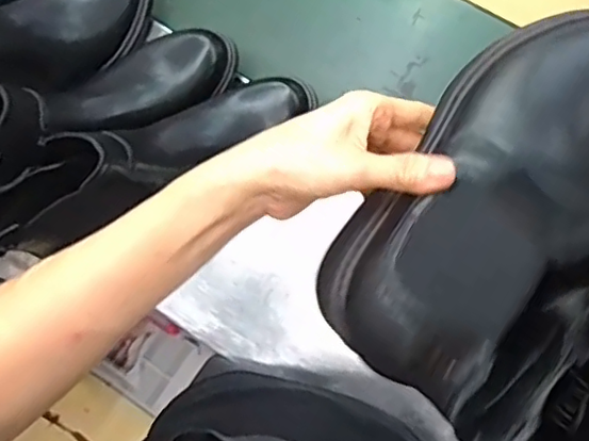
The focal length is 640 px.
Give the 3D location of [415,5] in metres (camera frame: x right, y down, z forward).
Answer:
(0.134, -0.237, 0.670)

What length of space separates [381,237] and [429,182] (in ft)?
0.14

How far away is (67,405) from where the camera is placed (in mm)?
1513

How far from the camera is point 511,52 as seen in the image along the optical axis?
0.38 meters

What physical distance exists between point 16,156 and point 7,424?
225 mm

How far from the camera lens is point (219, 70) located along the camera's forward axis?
0.64 metres

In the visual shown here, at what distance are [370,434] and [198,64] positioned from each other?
374 millimetres

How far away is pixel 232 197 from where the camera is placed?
354 millimetres

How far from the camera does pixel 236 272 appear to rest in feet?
2.15

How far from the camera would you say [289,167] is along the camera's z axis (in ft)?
1.14

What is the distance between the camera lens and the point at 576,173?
335 millimetres

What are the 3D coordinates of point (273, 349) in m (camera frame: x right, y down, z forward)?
(-0.013, 0.118, 0.636)

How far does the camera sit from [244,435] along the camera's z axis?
0.44 metres

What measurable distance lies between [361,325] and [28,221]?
0.980ft

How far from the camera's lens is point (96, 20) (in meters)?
0.66

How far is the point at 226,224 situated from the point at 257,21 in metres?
0.41

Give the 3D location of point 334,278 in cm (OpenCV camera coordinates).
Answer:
(2.6, 3.1, 36.9)
